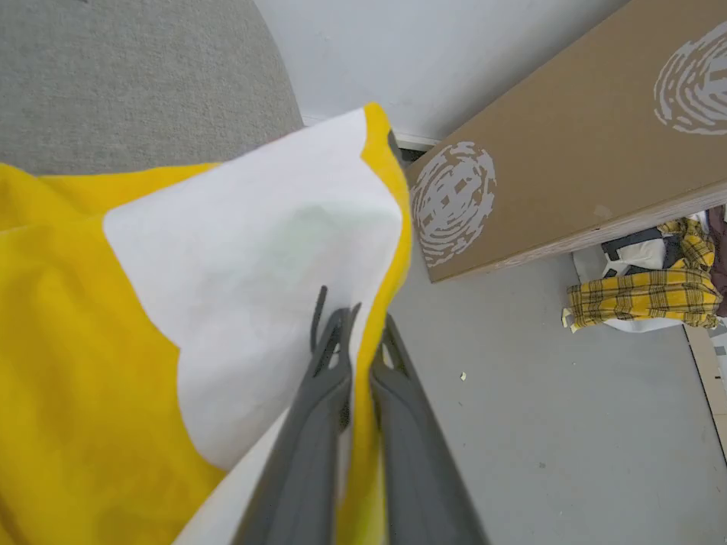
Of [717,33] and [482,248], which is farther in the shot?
[482,248]

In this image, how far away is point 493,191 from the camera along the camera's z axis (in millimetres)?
534

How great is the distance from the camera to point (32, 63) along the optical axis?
0.153m

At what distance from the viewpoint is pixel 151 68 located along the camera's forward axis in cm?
18.6

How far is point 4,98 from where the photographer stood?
142 millimetres

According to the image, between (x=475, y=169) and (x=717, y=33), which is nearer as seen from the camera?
(x=717, y=33)

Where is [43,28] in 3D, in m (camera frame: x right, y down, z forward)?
(-0.144, -0.110, 0.161)

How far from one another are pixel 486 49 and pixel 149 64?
1.381ft

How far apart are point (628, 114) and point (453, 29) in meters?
0.210

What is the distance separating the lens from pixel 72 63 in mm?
163

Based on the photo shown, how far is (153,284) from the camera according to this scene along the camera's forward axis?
14.3cm

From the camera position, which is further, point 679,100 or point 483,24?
point 483,24

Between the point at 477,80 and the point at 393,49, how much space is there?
0.482ft

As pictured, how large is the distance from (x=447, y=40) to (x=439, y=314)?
1.400ft

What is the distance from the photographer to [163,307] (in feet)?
0.474

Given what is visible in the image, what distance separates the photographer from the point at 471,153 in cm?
56.3

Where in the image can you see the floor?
(563, 426)

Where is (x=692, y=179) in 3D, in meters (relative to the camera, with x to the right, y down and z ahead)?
(0.301, -0.085, 0.337)

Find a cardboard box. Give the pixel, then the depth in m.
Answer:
[600, 136], 0.396 m
